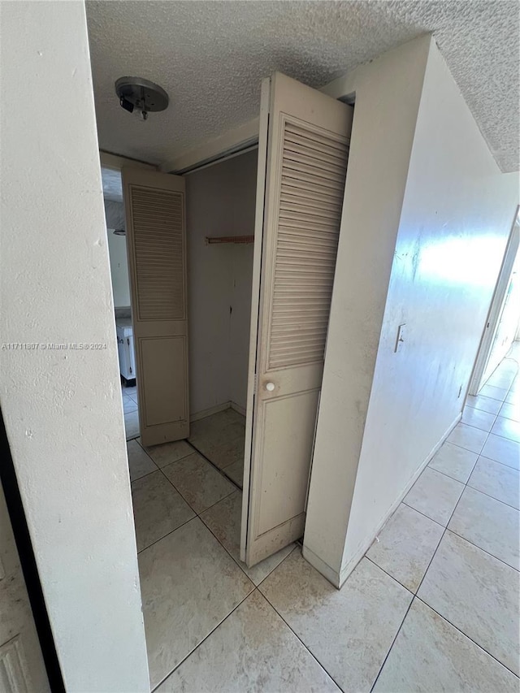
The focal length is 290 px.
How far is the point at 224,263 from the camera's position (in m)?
2.74

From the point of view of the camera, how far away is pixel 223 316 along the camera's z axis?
287 cm

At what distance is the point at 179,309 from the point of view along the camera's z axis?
2.31 m

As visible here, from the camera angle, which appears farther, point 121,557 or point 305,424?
point 305,424

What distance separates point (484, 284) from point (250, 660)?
2.87m

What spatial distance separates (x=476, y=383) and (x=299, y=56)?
4.05 meters

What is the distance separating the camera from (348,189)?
112 cm

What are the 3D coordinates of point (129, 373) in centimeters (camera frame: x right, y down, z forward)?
(-164, 34, 367)

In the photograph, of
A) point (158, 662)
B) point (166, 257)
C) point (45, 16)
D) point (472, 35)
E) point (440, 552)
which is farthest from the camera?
point (166, 257)

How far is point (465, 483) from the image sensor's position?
2.22 m

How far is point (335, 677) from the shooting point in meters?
1.11

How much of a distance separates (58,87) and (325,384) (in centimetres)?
121

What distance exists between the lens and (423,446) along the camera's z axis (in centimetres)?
214

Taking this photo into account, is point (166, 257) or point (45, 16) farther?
point (166, 257)

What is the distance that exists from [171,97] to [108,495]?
1.49 metres

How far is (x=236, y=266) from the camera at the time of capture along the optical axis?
2791mm

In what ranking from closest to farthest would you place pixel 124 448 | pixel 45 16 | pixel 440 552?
1. pixel 45 16
2. pixel 124 448
3. pixel 440 552

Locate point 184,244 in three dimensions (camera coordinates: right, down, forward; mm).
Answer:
(-572, -773, 2215)

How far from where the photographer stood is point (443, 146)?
1158 mm

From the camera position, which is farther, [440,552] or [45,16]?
[440,552]

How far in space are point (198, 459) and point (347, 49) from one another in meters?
2.45

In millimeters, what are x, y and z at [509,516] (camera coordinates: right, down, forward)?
(1663, 1131, 1938)

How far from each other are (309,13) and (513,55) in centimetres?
69
